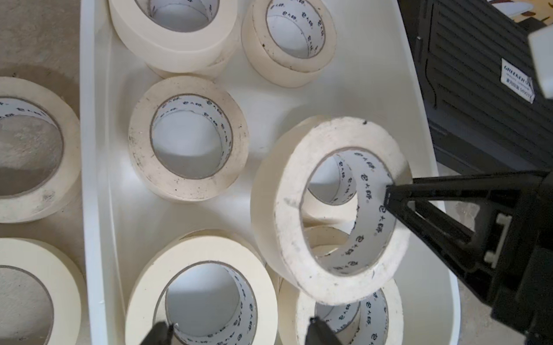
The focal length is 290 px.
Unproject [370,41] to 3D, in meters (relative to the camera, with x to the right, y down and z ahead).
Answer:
(0.114, -0.153, 0.384)

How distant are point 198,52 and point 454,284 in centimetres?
32.1

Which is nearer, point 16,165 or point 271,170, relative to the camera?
point 271,170

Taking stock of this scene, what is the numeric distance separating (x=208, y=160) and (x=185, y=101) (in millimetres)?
62

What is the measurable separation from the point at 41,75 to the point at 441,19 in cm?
47.9

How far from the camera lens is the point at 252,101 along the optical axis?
35.3cm

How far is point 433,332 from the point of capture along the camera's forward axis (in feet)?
1.015

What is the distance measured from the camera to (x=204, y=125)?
1.053ft

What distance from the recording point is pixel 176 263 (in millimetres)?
214

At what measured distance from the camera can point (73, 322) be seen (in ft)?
0.689

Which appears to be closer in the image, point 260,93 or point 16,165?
point 16,165

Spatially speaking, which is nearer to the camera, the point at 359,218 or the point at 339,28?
the point at 359,218

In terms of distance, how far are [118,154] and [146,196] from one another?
0.046m

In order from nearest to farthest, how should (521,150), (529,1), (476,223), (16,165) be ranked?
(476,223)
(16,165)
(521,150)
(529,1)

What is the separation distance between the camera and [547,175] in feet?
0.542

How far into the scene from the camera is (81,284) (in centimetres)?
23.3

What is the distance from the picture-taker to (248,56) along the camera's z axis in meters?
0.357

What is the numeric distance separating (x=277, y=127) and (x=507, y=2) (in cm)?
56.8

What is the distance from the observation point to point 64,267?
0.700ft

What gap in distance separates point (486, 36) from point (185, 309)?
0.521m

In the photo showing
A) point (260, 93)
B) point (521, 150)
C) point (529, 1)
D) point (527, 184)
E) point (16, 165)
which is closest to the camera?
point (527, 184)

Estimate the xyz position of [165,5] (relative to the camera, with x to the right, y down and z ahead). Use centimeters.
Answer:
(-12.8, -17.8, 32.2)

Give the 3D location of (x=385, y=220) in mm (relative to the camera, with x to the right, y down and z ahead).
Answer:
(77, 33, 223)
